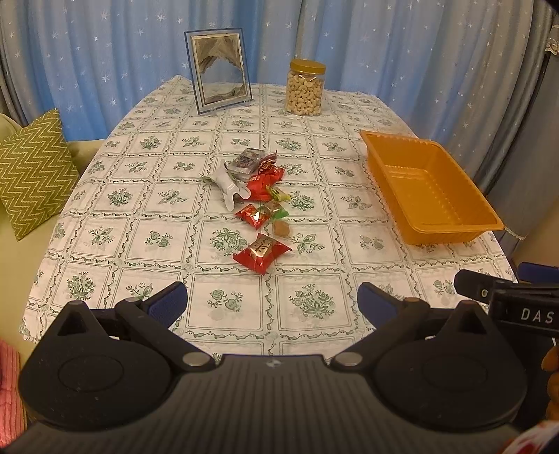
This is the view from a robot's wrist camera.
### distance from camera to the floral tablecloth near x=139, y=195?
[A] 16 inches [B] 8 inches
[A]

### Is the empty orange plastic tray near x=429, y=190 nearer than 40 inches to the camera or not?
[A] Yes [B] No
[A]

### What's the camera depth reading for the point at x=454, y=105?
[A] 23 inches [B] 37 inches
[B]

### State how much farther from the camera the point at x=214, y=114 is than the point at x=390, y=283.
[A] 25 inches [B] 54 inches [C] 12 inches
[C]

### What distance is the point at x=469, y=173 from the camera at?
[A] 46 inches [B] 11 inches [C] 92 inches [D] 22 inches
[A]

